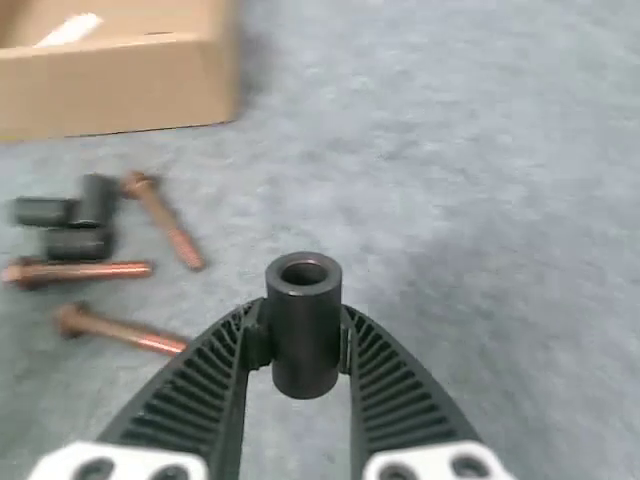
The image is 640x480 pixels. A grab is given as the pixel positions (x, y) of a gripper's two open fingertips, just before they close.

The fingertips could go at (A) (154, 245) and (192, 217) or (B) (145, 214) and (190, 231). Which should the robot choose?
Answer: A

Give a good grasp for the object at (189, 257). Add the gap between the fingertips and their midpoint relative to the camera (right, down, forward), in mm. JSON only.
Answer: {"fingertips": [[143, 236], [191, 208]], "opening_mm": 31, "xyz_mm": [-96, -11, 267]}

